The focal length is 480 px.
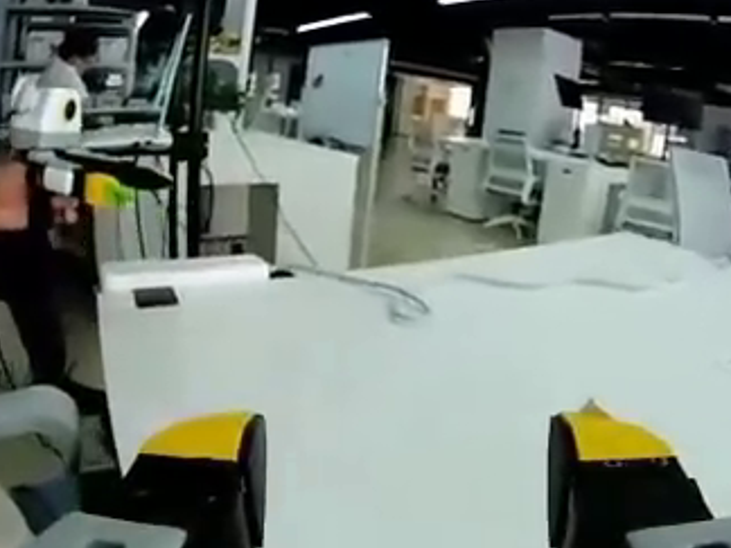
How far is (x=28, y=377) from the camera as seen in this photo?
1.390m

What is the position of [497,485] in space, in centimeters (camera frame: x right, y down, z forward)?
(8.6, 14.8, 29.5)

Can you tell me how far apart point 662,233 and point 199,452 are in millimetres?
3673

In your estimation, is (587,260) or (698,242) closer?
(587,260)

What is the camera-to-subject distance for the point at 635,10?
3844 millimetres

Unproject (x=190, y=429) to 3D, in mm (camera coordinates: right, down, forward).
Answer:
(-40, 37, 101)

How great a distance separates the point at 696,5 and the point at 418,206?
3738 mm

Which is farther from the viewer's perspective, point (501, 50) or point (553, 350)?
point (501, 50)

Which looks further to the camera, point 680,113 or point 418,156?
point 418,156

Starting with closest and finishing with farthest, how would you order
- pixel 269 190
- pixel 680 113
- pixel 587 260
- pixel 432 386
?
pixel 432 386 < pixel 587 260 < pixel 269 190 < pixel 680 113

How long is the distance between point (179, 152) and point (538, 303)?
81.2cm

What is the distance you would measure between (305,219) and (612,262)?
1.544 metres

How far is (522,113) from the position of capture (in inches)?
186.13

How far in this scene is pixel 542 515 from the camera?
26.6 centimetres

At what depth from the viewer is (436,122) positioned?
16.554ft

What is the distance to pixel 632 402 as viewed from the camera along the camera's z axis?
38.9cm

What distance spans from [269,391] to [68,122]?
33.9cm

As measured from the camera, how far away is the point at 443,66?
481.6 centimetres

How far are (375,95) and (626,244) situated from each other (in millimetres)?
1706

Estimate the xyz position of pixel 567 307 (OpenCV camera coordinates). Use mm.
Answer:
(275, 53, 614)

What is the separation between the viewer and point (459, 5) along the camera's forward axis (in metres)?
4.388

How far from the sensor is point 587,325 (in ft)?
1.829

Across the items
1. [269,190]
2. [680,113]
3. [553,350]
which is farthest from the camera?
[680,113]
